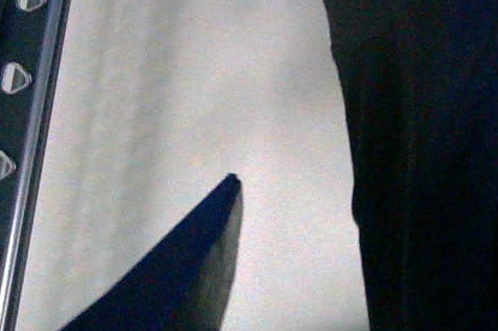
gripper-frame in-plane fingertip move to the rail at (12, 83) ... 19.3 centimetres left and 6.7 centimetres down.
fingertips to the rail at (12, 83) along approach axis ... 18.2 centimetres.
